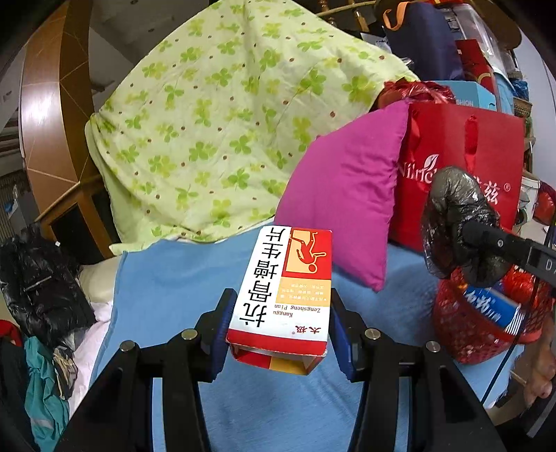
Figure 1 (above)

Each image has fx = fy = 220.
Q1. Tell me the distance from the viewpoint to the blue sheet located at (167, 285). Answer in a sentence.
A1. I'd say 21.5 inches.

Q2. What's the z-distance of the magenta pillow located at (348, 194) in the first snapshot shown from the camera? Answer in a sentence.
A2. The camera is 15.3 inches from the magenta pillow located at (348, 194) in the first snapshot shown.

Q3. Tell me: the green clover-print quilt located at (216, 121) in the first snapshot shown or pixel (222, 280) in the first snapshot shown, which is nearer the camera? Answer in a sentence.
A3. That's pixel (222, 280) in the first snapshot shown.

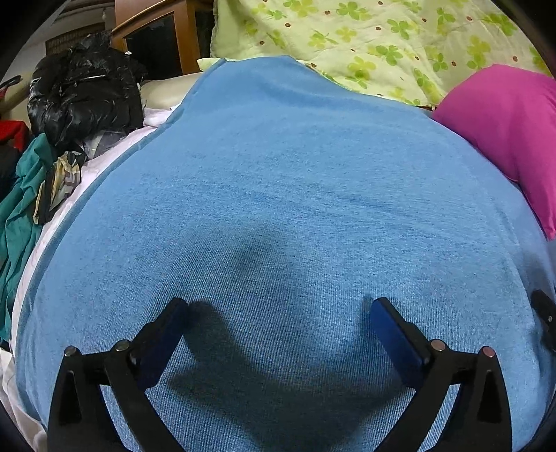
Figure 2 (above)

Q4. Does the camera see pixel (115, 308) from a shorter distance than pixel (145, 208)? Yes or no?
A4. Yes

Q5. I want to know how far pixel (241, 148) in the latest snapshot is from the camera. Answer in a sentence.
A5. It's roughly 9.0 inches from the lens.

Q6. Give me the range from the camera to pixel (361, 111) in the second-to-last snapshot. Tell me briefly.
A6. Roughly 22.3 inches from the viewpoint.

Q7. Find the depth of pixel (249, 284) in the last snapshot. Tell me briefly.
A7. About 4.7 inches from the camera.

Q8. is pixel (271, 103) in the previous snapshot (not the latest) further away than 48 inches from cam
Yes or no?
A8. No

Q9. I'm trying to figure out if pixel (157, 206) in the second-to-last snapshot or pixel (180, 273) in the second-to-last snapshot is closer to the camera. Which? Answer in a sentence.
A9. The closer one is pixel (180, 273) in the second-to-last snapshot.

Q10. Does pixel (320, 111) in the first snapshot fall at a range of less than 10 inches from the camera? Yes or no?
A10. No

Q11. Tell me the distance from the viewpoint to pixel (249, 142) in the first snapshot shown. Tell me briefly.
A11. Around 37.1 inches.

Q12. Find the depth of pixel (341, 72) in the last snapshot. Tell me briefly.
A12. Maybe 21.0 inches.

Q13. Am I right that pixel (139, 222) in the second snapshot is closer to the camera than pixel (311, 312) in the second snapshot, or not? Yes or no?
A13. No

